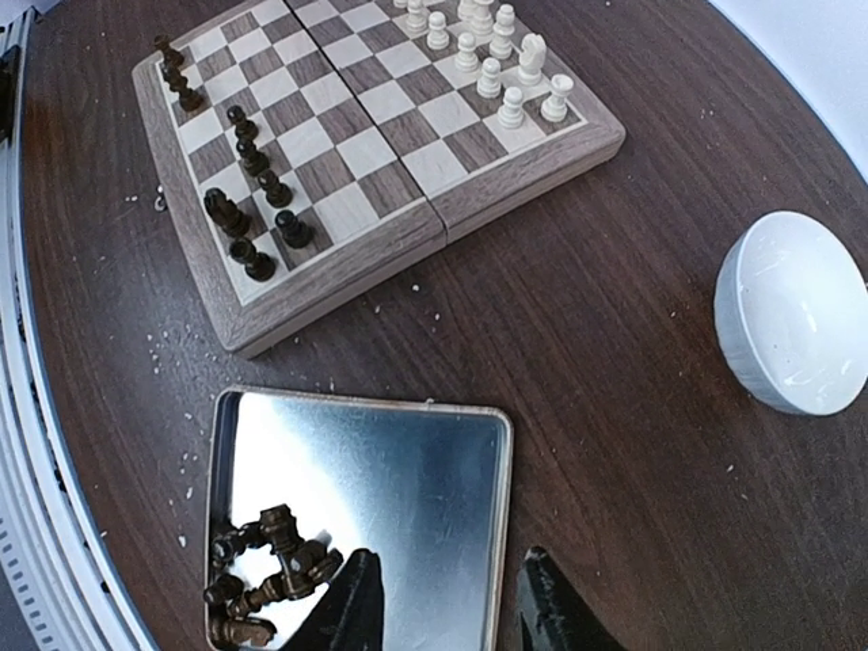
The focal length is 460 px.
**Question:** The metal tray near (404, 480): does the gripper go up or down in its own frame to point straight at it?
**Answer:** down

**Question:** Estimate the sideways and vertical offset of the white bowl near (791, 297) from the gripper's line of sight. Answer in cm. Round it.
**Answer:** 23 cm to the right, then 0 cm up

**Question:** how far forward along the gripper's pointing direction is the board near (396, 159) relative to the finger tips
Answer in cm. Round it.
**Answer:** 22 cm

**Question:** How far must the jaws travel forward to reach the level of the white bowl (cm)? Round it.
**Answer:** 17 cm

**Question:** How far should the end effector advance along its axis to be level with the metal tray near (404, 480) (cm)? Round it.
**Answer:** 13 cm

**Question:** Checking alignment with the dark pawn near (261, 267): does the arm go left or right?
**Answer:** left

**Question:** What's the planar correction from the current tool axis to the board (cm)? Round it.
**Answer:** 3 cm to the left, then 7 cm up

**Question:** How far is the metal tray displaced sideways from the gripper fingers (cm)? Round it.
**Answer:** 2 cm to the left

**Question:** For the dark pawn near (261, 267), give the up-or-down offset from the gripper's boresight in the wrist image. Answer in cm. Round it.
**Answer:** 2 cm up

